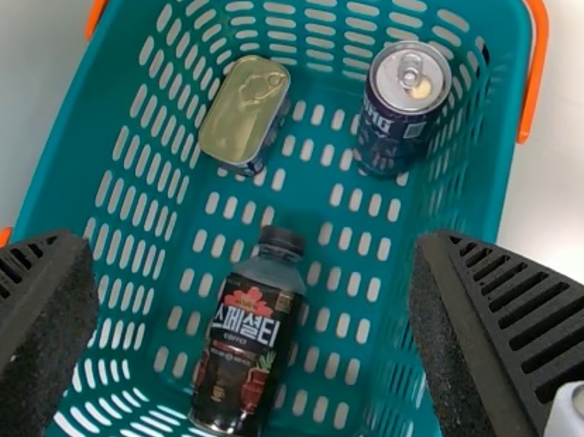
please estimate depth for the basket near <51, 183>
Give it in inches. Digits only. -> 12.4
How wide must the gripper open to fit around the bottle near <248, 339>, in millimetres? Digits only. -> 66
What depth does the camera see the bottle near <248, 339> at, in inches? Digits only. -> 16.3
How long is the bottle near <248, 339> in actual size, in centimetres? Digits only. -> 16.2
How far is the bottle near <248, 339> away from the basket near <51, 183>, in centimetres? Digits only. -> 18.5
